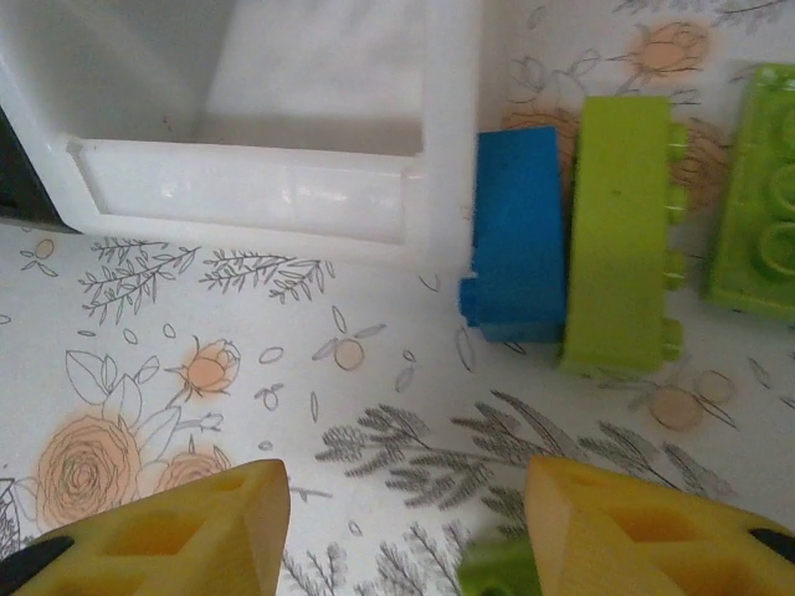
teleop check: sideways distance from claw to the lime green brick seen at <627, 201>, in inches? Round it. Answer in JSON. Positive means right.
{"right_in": 2}
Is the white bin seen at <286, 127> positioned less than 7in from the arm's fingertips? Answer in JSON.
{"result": true}
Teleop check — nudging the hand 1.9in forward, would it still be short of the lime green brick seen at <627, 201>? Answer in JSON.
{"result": false}
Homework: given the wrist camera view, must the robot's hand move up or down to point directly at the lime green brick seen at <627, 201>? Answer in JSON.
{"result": "up"}
